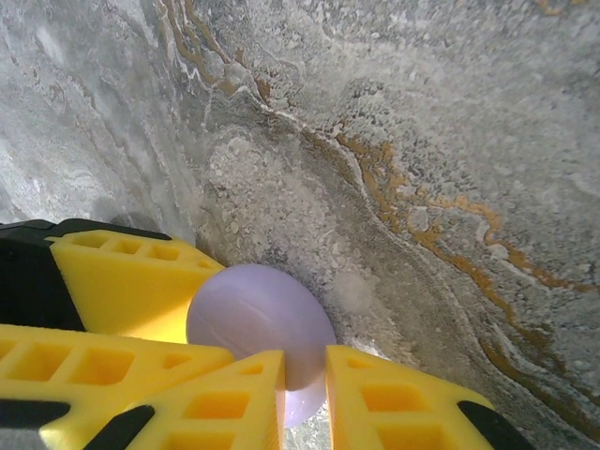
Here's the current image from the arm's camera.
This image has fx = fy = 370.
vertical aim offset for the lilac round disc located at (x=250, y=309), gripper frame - up 0.4 in
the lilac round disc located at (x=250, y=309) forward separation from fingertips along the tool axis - 0.4 in
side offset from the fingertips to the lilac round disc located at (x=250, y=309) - left 0.6 in
